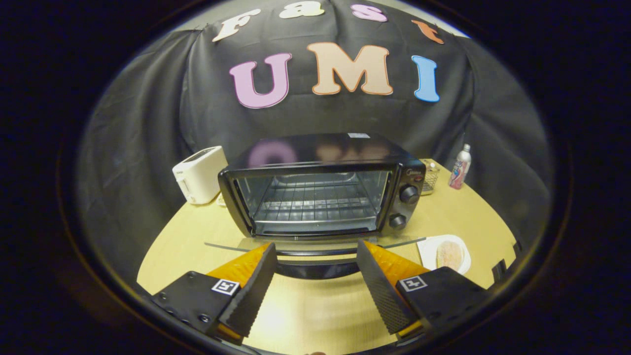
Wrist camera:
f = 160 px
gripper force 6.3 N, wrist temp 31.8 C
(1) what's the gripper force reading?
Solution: The gripper force is 6.3 N.
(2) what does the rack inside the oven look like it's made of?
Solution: Metal wire
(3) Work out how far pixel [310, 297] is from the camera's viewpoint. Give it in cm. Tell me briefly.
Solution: About 20.2 centimetres from the camera.
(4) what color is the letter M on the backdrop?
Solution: The M is a peachy orange.
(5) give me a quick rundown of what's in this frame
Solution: A two-jaw gripper faces an open black toaster oven on a table, with a few items around it and letters on a dark curtain behind.
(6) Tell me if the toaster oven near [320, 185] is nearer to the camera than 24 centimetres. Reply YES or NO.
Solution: NO
